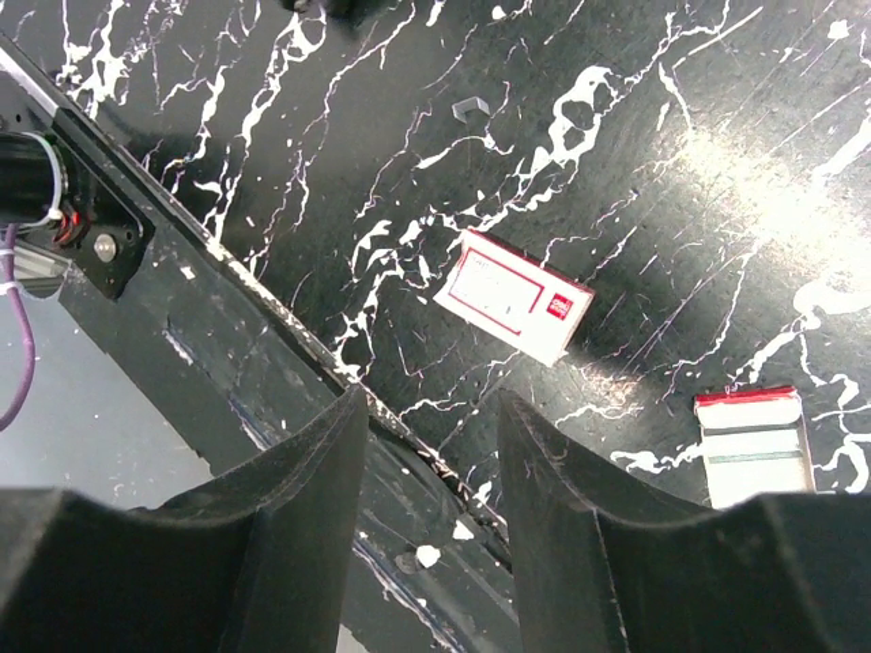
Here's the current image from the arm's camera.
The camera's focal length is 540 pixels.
How far in front of the tool tip does the small box seen at (500,291) sit along the approach axis, ignoring sideways offset in cm?
9.8 centimeters
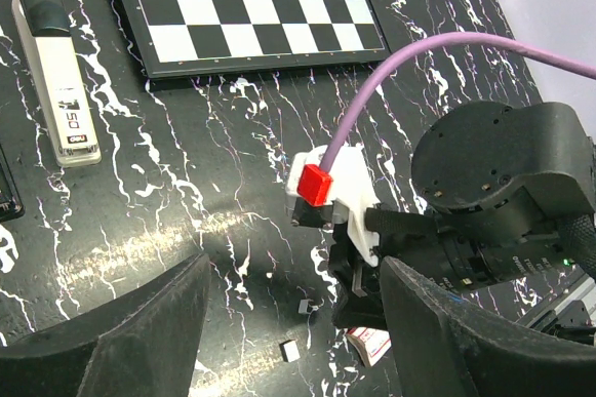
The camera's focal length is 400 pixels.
How far in front of the tool tip does the checkerboard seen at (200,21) sit along the approach axis, ignoring sideways offset in cm?
30.8 centimeters
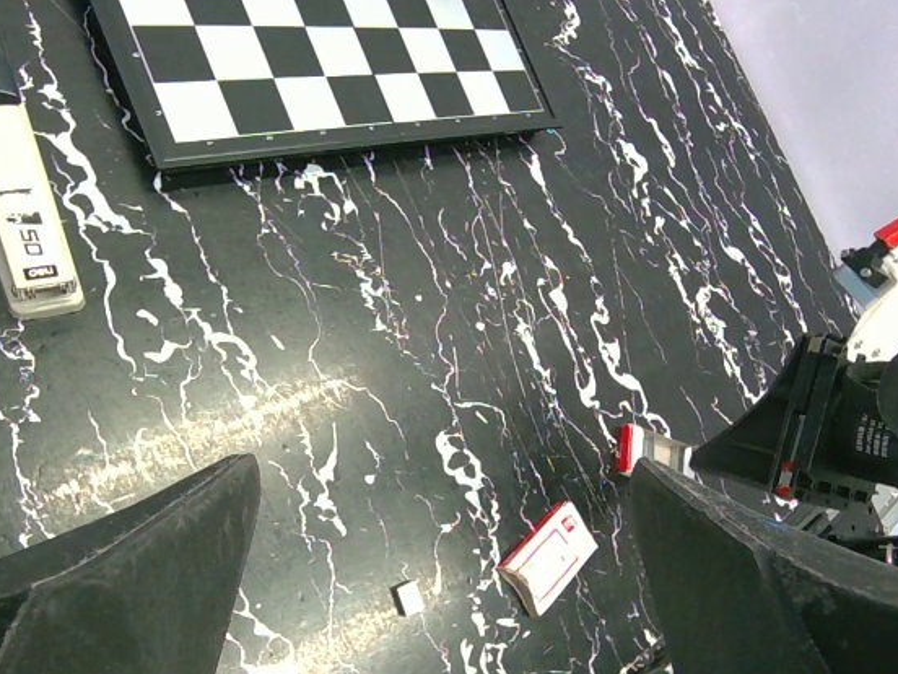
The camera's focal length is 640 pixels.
How far in front of the tool tip does the checkerboard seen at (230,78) sit along the approach axis, ignoring sideways offset in cm?
29.7 centimeters
